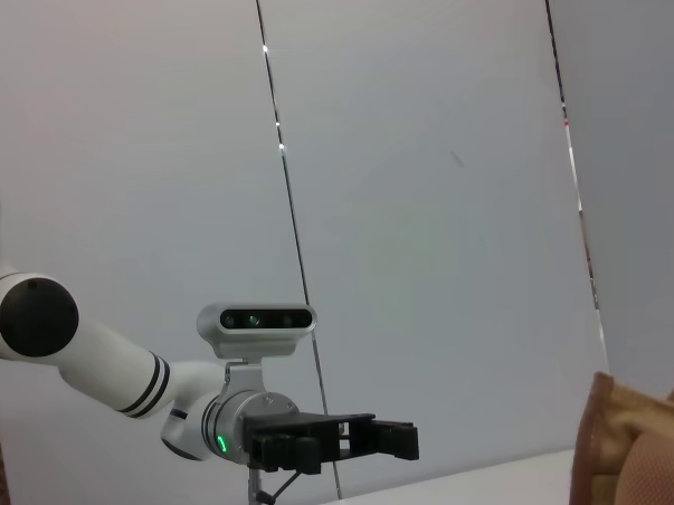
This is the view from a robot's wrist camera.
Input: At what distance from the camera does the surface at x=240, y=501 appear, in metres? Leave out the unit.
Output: 0.852
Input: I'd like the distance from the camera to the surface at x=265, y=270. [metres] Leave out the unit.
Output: 0.863
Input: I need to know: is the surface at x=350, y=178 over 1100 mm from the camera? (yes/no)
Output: No
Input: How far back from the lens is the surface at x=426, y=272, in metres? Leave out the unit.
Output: 0.894
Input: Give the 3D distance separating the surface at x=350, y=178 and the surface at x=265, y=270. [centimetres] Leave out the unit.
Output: 16.4
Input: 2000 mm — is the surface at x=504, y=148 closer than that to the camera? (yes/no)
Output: Yes
